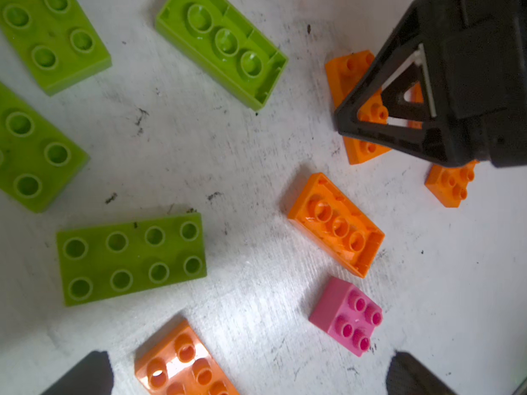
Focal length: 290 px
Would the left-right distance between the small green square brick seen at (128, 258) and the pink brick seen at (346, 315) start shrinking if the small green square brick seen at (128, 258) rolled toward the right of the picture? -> yes
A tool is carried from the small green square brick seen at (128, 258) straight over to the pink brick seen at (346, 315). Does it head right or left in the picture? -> right
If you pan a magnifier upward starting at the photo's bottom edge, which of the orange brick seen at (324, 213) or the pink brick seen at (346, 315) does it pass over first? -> the pink brick
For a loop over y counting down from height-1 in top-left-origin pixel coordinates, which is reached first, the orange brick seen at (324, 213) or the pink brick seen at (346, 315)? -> the pink brick
